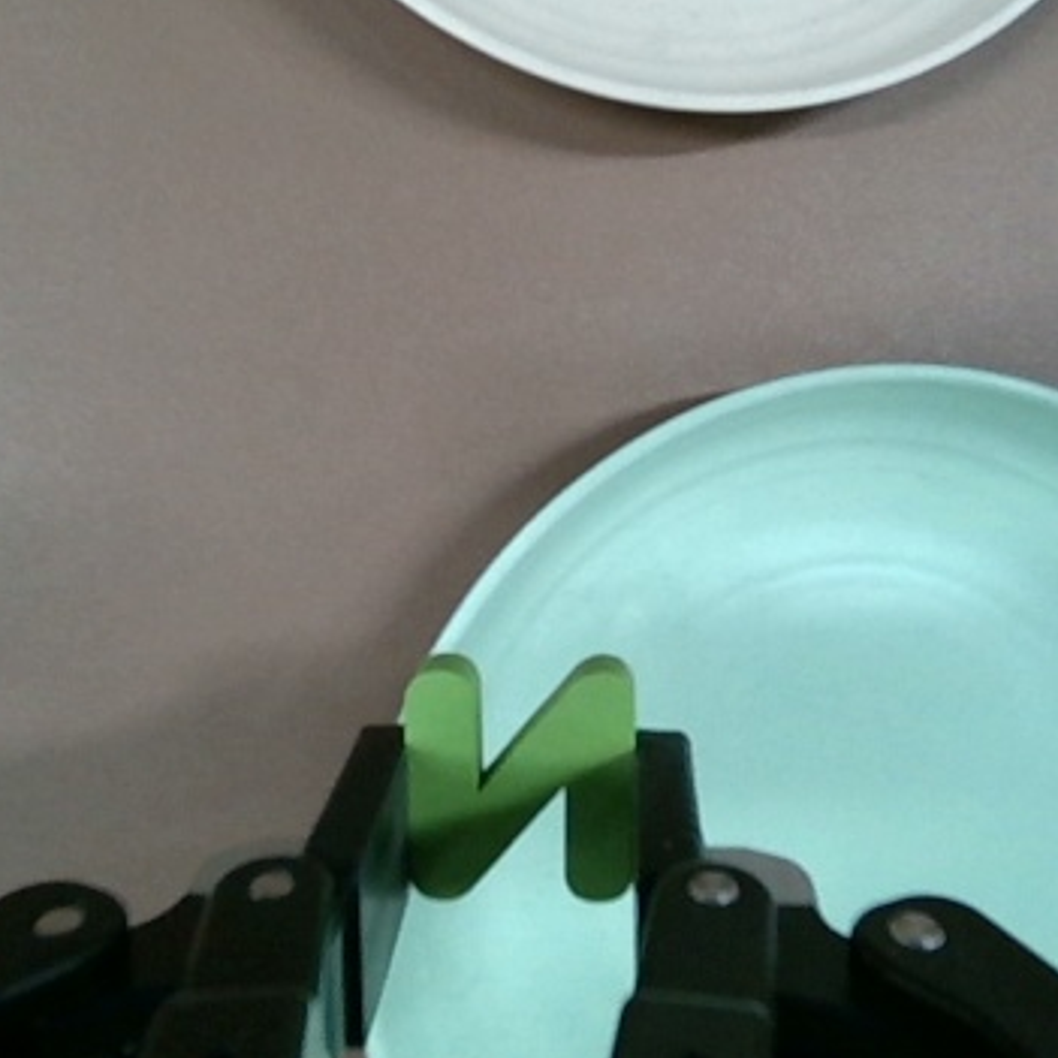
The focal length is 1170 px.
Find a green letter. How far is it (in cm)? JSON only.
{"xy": [574, 752], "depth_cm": 15.1}
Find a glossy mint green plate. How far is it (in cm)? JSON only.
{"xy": [969, 646], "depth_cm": 23.8}
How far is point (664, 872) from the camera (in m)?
0.121
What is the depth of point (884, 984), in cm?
10.5
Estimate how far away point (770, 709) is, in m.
0.232
